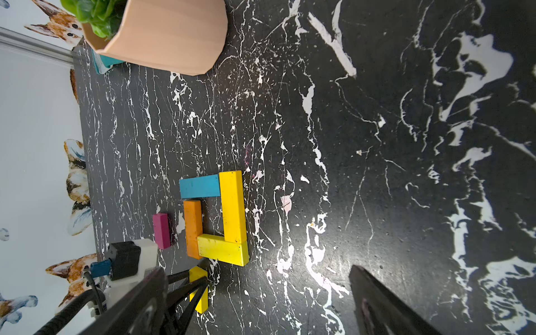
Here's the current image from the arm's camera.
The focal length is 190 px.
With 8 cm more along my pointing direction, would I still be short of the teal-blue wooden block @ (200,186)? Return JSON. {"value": true}
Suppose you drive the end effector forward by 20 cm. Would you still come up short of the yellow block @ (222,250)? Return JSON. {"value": false}
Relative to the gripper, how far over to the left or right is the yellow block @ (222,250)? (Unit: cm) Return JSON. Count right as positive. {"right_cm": -5.6}
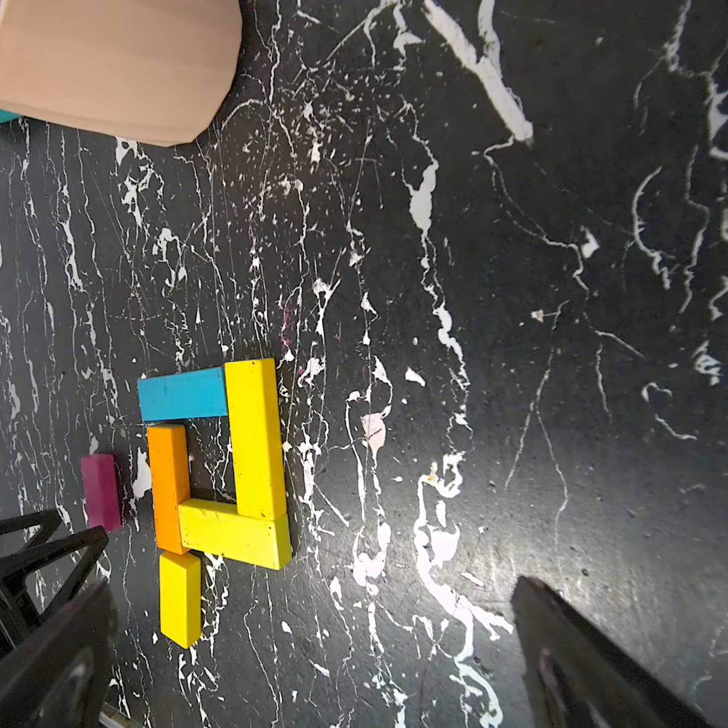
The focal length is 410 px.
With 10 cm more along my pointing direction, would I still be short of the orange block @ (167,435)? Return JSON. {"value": true}
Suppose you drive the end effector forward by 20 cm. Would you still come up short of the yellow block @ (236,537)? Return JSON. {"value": false}
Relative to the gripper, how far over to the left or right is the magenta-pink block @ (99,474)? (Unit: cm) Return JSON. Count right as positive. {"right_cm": -18.9}
